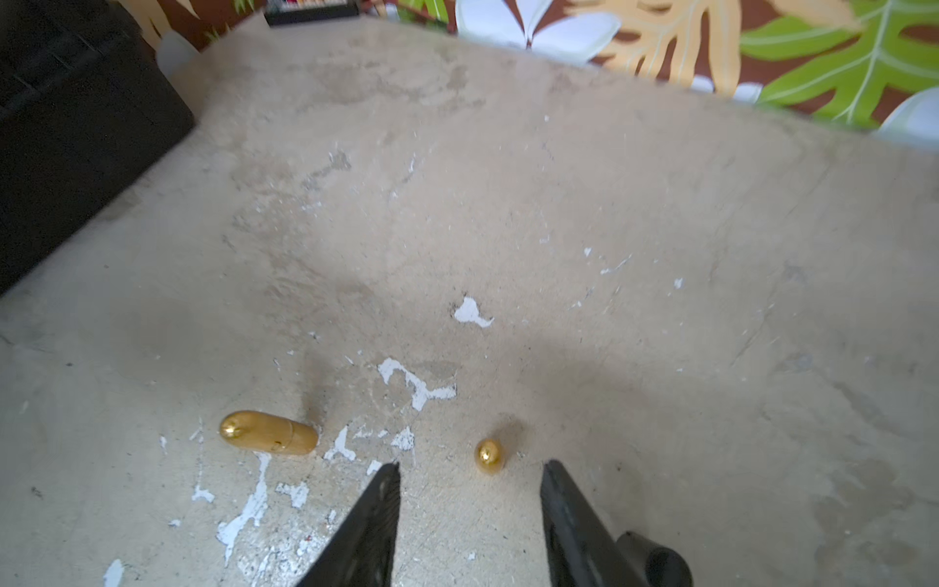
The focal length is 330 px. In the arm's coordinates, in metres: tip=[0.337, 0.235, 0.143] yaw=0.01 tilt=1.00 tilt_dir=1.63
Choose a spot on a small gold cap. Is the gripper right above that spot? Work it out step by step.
Small gold cap: pixel (490, 456)
Where the gripper would land: (486, 493)
Offset right in the image ~ 0.004 m
Offset up in the image ~ 0.016 m
Image right, in the arm's axes = (cos(yaw), sin(yaw)) = (cos(0.01), sin(0.01)) = (1.000, 0.010)
Image up, in the arm's axes = (-sin(yaw), cos(yaw)) = (-0.010, 1.000)
Move = offset right * image right + offset up * image up = 0.004 * (1.000, 0.010) + 0.016 * (-0.010, 1.000) = (0.004, 0.016) m
Goal = tip + move = (0.337, 0.235) + (0.004, 0.016) = (0.341, 0.251) m
Distance to move = sqrt(0.004**2 + 0.016**2) = 0.016 m
Lined up (within 0.02 m)? 0.016 < 0.02, so yes
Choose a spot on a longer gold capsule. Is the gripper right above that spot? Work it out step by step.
Longer gold capsule: pixel (267, 431)
Where the gripper would land: (486, 493)
Offset right in the image ~ -0.118 m
Offset up in the image ~ 0.026 m
Image right, in the arm's axes = (cos(yaw), sin(yaw)) = (cos(0.01), sin(0.01)) = (1.000, 0.010)
Image up, in the arm's axes = (-sin(yaw), cos(yaw)) = (-0.010, 1.000)
Move = offset right * image right + offset up * image up = -0.118 * (1.000, 0.010) + 0.026 * (-0.010, 1.000) = (-0.118, 0.025) m
Goal = tip + move = (0.337, 0.235) + (-0.118, 0.025) = (0.219, 0.260) m
Distance to move = sqrt((-0.118)**2 + 0.025**2) = 0.121 m
Lined up (within 0.02 m)? 0.121 >= 0.02, so no
